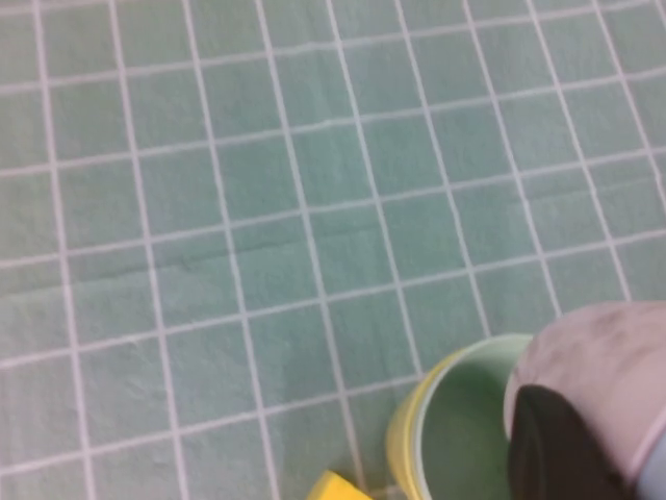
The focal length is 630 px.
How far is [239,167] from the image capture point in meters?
0.34

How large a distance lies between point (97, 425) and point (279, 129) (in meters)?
0.18

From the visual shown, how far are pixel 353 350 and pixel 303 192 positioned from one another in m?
0.09

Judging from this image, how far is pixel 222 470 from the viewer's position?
0.30m

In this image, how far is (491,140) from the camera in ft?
1.19

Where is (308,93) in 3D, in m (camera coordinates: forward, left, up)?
(0.360, 0.009, 0.094)

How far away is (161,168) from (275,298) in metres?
0.09

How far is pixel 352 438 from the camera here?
0.31 metres

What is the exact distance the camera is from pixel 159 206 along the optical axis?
0.33m

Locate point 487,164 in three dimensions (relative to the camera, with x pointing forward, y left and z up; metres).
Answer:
(0.359, -0.092, 0.053)

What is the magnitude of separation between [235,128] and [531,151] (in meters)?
0.17

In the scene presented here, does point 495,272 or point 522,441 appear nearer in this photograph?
point 522,441

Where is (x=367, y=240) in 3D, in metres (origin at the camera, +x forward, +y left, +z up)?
(0.338, -0.023, 0.010)

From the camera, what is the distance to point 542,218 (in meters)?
0.35

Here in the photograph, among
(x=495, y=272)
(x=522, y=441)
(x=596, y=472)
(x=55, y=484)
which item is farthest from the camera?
(x=495, y=272)

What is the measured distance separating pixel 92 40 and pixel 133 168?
0.270 ft

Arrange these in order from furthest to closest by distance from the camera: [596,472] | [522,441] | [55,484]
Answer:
[55,484]
[522,441]
[596,472]

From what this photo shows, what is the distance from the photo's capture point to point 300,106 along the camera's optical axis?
0.36 m

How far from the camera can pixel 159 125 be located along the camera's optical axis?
345 millimetres

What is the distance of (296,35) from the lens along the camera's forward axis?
371mm

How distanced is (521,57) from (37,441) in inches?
13.25

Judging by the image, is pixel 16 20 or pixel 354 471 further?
pixel 16 20

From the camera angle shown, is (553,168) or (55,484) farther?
(553,168)
